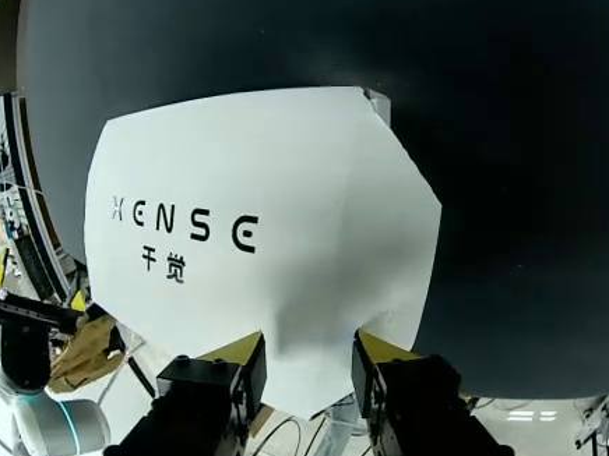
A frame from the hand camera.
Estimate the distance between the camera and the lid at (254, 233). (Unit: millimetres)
Around 120 millimeters

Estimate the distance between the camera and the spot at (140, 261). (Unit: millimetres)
Around 163 millimeters

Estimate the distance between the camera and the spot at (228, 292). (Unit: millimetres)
Around 131 millimeters

